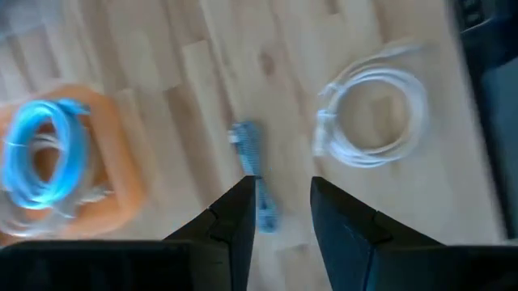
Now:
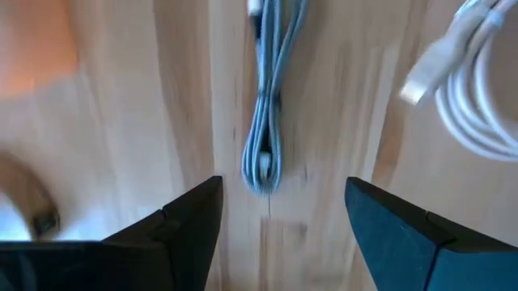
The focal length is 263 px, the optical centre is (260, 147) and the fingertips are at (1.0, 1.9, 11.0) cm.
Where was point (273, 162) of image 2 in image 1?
[271, 212]
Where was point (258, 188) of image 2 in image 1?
[268, 230]
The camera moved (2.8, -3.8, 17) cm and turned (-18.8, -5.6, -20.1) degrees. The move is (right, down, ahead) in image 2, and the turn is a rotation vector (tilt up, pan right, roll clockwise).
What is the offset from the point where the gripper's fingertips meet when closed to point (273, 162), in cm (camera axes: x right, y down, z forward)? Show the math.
In image 1: (271, 212)
Lens distortion: small
Corrected for the turn = (271, 212) rotated by (18.8, 5.6, 20.1) degrees = (288, 130)
Parallax in y = 130 - 162 = -32 px
Pixels from centre = 130 - 147 = -17 px
Depth = (focal length × move down - pixels from centre × move ahead) / parallax = (263 × (-3.8) - (-17) × 17) / (-32) = (-999.4 - (-289)) / (-32) = -710.4 / (-32) = 22.2 cm
Right of the camera = (x - centre x) × depth / focal length = (273 - 260) × 22.2 / 263 = 1.1 cm
Down from the camera = (y - centre y) × depth / focal length = (162 - 147) × 22.2 / 263 = 1.3 cm
Offset = (right, down, depth) - fingertips = (1.1, 1.3, 22.2) - (1.0, 1.9, 11.0) = (0.1, -0.6, 11.2) cm
Between the fingers? no
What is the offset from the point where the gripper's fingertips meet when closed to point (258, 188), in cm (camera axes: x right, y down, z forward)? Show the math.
In image 1: (268, 230)
Lens distortion: small
Corrected for the turn = (268, 230) rotated by (18.8, 5.6, 20.1) degrees = (279, 145)
Parallax in y = 145 - 188 = -43 px
Pixels from centre = 145 - 147 = -2 px
Depth = (focal length × move down - pixels from centre × move ahead) / parallax = (263 × (-3.8) - (-2) × 17) / (-43) = (-999.4 - (-34)) / (-43) = -965.4 / (-43) = 22.5 cm
Right of the camera = (x - centre x) × depth / focal length = (258 - 260) × 22.5 / 263 = -0.2 cm
Down from the camera = (y - centre y) × depth / focal length = (188 - 147) × 22.5 / 263 = 3.5 cm
Offset = (right, down, depth) - fingertips = (-0.2, 3.5, 22.5) - (1.0, 1.9, 11.0) = (-1.2, 1.6, 11.5) cm
Between the fingers? no
